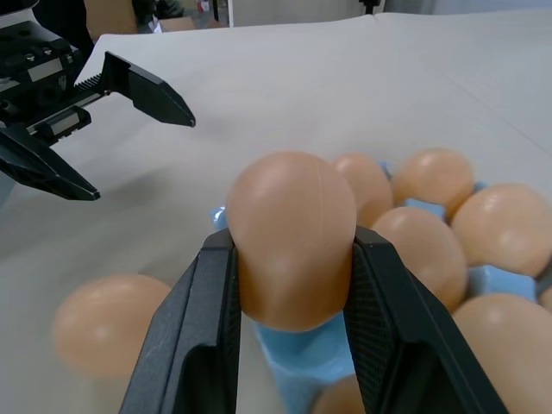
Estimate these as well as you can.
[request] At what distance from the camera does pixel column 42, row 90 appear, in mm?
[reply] 194
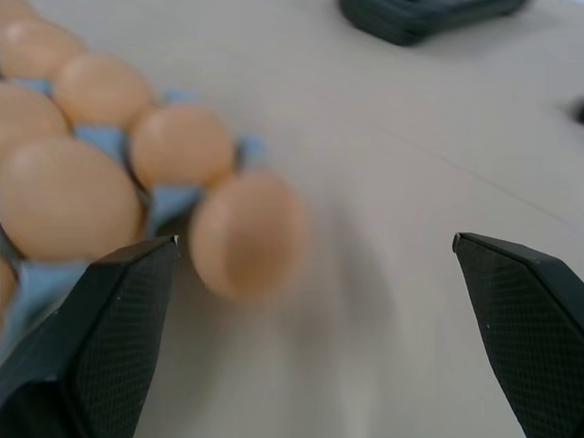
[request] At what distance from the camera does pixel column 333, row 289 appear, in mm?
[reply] 156
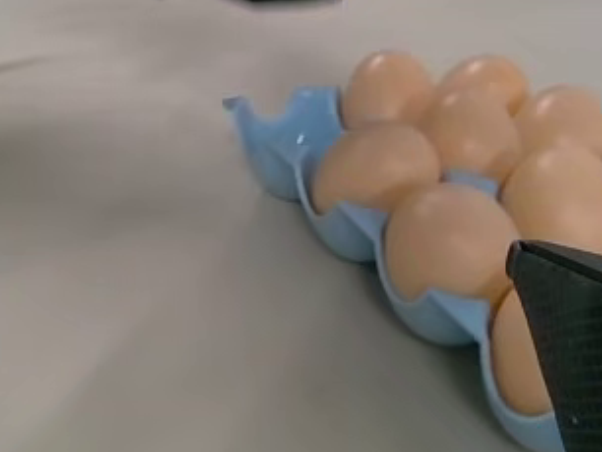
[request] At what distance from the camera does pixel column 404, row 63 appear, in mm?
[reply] 332
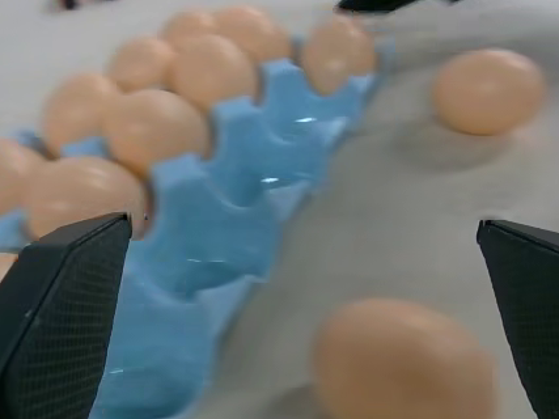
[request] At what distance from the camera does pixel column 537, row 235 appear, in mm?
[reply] 87
